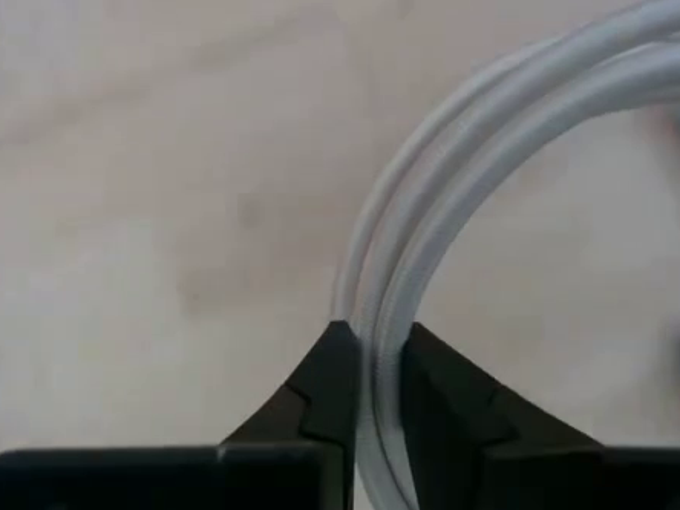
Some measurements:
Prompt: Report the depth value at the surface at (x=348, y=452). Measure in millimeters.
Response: 61 mm

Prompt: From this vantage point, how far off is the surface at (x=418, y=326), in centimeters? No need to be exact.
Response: 10 cm

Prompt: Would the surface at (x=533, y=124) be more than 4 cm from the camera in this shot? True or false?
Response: true

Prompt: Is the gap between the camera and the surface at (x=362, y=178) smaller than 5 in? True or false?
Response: false

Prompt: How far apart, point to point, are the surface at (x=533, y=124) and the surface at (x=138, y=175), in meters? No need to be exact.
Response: 0.15 m

